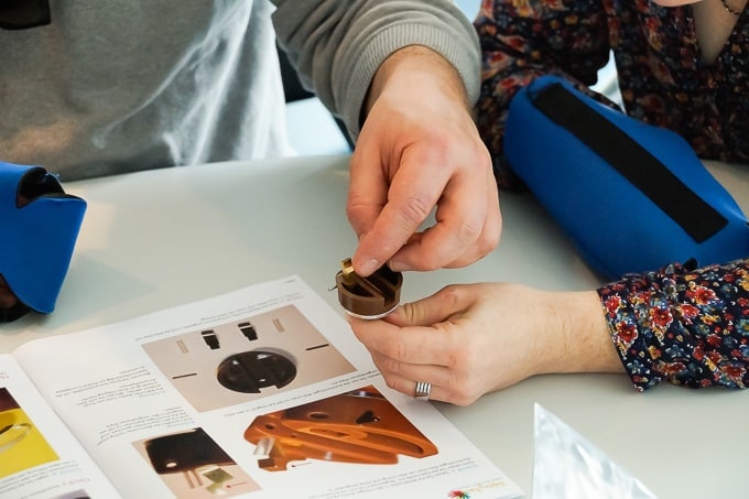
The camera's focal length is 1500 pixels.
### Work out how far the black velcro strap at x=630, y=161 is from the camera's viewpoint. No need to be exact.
117 cm

